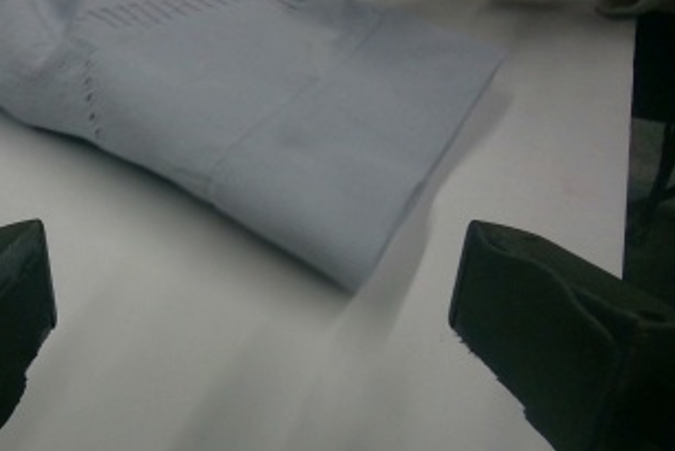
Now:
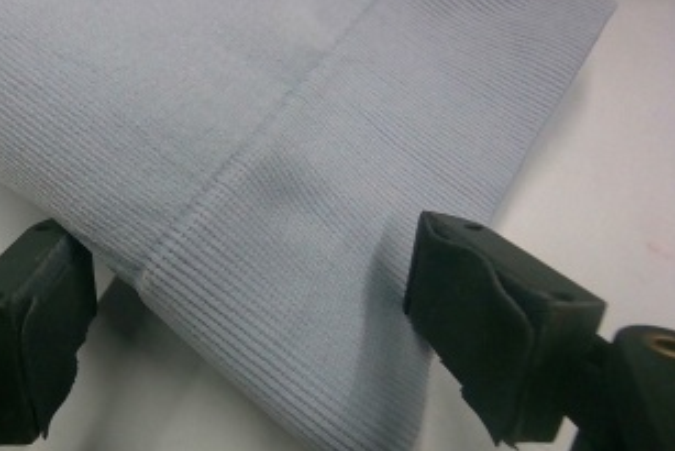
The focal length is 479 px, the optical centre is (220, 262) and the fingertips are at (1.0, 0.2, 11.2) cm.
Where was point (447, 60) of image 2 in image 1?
[398, 86]
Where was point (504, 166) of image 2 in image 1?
[437, 141]
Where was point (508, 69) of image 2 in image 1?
[438, 89]
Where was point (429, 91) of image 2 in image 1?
[386, 101]
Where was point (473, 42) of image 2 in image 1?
[415, 77]
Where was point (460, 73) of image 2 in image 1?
[407, 92]
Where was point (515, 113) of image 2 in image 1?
[444, 113]
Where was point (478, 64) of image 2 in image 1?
[418, 87]
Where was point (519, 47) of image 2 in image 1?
[445, 77]
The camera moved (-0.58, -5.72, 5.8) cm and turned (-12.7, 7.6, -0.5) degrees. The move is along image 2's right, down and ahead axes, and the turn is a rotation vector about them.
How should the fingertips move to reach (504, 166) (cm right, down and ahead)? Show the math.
In image 1: (437, 141)
Lens distortion: small
With the camera's turn undone = (437, 141) rotated by (12.7, -7.6, 0.5) degrees = (380, 31)
Shift in y = 31 − 166 = -135 px
Pixels from centre = 31 − 262 = -231 px
Depth = (focal length × move down − pixels from centre × move ahead) ÷ shift = (479 × (-5.72) − (-231) × 5.8) ÷ (-135) = (-2739.88 − (-1339.8)) ÷ (-135) = -1400.08 ÷ (-135) = 10.4 cm
Right of the camera = (x − centre x) × depth ÷ focal length = (504 − 220) × 10.4 ÷ 479 = 6.2 cm
Down from the camera = (y − centre y) × depth ÷ focal length = (166 − 262) × 10.4 ÷ 479 = -2.1 cm
From the fingertips = (right, down, depth) − fingertips = (6.2, -2.1, 10.4) − (1.0, 0.2, 11.2) = (5.2, -2.3, -0.8) cm
Between the fingers? no
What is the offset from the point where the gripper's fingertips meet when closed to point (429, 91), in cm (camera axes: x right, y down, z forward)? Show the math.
In image 1: (386, 101)
Lens distortion: small
With the camera's turn undone = (386, 101) rotated by (12.7, -7.6, 0.5) degrees = (333, -18)
Shift in y = -18 − 91 = -109 px
Pixels from centre = -18 − 262 = -280 px
Depth = (focal length × move down − pixels from centre × move ahead) ÷ shift = (479 × (-5.72) − (-280) × 5.8) ÷ (-109) = (-2739.88 − (-1624)) ÷ (-109) = -1115.88 ÷ (-109) = 10.2 cm
Right of the camera = (x − centre x) × depth ÷ focal length = (429 − 220) × 10.2 ÷ 479 = 4.5 cm
Down from the camera = (y − centre y) × depth ÷ focal length = (91 − 262) × 10.2 ÷ 479 = -3.6 cm
From the fingertips = (right, down, depth) − fingertips = (4.5, -3.6, 10.2) − (1.0, 0.2, 11.2) = (3.5, -3.8, -1.0) cm
Between the fingers? no
